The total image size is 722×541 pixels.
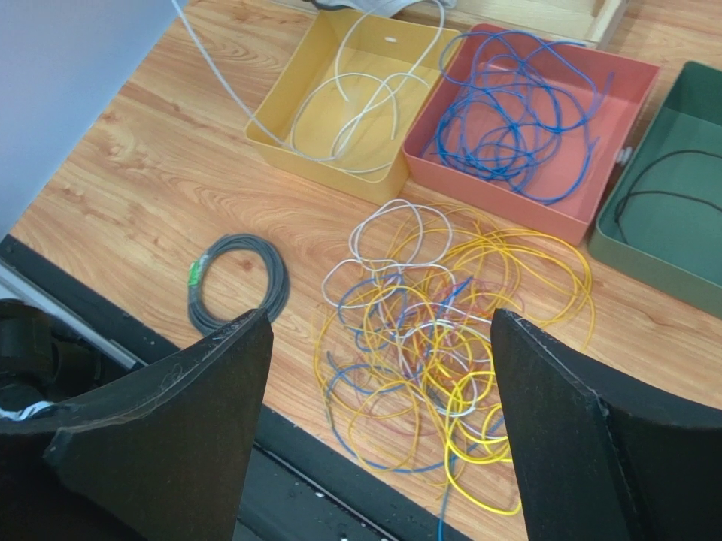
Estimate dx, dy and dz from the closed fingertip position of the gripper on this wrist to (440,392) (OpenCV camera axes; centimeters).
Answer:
(7.0, 9.9, 30.6)

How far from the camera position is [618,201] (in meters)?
0.473

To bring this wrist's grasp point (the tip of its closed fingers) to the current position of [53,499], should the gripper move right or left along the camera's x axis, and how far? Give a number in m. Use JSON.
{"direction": "left", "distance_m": 0.042}

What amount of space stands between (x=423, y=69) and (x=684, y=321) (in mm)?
400

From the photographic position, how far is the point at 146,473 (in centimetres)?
7.5

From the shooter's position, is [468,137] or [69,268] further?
[69,268]

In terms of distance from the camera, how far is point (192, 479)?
9.1cm

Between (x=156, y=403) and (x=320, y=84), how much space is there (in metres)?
0.599

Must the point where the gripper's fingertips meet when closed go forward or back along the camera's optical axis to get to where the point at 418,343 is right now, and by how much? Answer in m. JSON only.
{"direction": "forward", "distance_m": 0.326}

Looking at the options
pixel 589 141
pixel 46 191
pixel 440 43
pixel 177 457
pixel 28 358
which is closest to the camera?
pixel 177 457

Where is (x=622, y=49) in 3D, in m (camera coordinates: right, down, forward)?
(0.297, -0.252, 0.533)

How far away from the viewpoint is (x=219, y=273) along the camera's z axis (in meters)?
0.562

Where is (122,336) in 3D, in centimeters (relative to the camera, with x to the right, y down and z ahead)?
(-27.6, 7.7, 57.2)

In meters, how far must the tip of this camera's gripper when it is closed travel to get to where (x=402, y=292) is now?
0.352

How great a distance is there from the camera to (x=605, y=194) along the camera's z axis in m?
0.477

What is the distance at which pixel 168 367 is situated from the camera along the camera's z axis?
0.099m

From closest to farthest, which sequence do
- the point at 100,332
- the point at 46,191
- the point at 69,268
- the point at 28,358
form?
the point at 28,358 < the point at 100,332 < the point at 69,268 < the point at 46,191

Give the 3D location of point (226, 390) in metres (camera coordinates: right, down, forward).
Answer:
(-0.030, 0.027, 0.109)

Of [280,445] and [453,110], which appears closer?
[280,445]

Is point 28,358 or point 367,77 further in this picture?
point 367,77

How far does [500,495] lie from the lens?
0.414 metres

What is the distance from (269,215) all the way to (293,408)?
0.223m

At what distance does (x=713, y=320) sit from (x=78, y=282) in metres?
0.694

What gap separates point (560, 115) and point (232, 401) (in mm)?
517

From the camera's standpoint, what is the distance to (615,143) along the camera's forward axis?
49.3 cm

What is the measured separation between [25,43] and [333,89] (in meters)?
0.393

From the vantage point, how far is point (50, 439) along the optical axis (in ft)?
0.178
